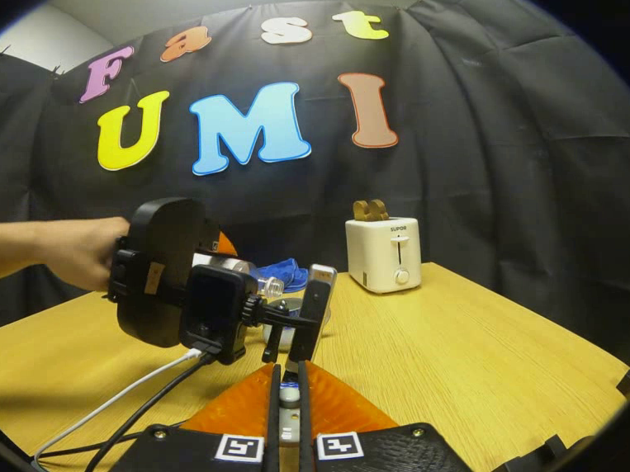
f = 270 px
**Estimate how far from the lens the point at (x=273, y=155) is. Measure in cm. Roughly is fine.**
70

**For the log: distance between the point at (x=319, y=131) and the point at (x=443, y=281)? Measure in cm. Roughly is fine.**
55

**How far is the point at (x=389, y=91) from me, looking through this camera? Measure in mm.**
716

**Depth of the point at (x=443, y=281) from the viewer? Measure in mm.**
545

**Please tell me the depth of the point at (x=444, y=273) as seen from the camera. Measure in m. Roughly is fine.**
0.61

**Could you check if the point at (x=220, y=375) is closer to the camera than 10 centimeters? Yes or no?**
No

